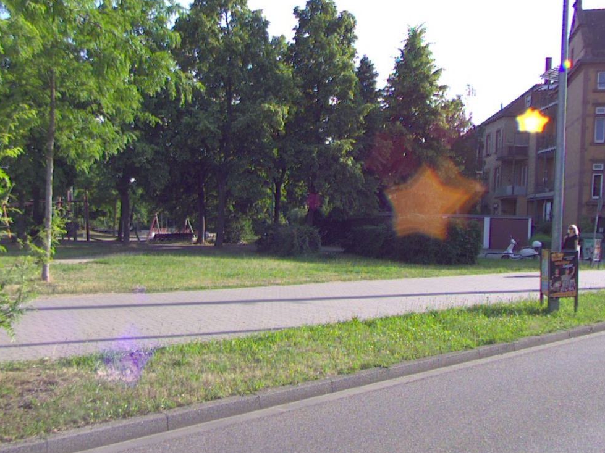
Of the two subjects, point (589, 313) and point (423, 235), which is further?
point (423, 235)

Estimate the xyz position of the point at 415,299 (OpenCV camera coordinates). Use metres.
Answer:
(2.22, 1.42, 12.69)

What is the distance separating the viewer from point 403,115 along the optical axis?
117 feet

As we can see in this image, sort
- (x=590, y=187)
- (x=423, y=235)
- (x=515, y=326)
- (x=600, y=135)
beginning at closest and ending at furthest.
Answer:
(x=515, y=326) < (x=423, y=235) < (x=590, y=187) < (x=600, y=135)

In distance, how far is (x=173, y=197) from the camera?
1542 inches

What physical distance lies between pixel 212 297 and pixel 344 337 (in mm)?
3762

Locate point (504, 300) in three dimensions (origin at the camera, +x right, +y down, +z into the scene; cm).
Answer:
(393, 141, 1271)

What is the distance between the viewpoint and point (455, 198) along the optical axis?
61189mm

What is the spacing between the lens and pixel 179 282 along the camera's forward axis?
13301 mm

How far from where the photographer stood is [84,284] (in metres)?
11.8

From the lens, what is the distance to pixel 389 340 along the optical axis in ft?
26.8

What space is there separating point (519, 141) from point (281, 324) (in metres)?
57.6

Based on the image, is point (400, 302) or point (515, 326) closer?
point (515, 326)

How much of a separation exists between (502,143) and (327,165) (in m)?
40.9

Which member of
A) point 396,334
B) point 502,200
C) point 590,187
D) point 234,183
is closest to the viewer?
point 396,334

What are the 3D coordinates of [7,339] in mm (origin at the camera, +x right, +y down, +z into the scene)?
(-3357, 1237, 6589)

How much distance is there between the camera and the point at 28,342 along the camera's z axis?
6.70 metres

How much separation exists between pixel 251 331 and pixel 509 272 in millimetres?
15310

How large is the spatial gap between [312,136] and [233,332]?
2338 cm

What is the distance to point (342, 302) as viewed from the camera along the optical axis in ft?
38.6

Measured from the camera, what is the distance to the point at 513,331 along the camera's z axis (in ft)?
31.9

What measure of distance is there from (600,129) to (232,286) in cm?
4564

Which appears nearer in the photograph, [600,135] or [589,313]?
[589,313]
